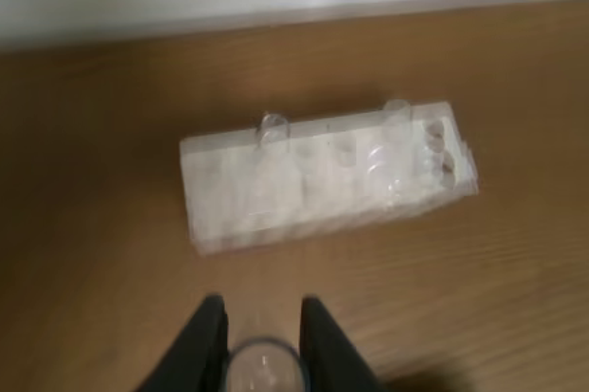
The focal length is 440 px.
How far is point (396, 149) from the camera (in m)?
0.280
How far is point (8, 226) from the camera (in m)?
0.328
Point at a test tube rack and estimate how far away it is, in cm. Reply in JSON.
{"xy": [324, 172], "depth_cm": 27.5}
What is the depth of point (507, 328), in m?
0.338
